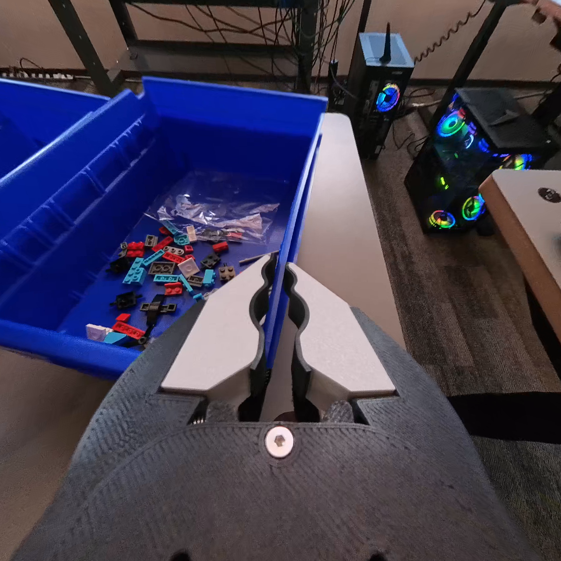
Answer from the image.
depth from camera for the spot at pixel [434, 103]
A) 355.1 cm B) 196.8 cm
B)
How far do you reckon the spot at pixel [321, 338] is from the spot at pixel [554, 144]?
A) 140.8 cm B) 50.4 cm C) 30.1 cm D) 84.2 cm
A)
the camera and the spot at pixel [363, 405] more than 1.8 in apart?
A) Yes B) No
A)
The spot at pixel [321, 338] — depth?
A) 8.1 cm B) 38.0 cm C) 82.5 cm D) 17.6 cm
A)
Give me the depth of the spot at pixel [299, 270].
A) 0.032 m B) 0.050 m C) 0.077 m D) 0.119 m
D)
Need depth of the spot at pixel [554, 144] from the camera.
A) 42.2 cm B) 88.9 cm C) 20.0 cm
B)
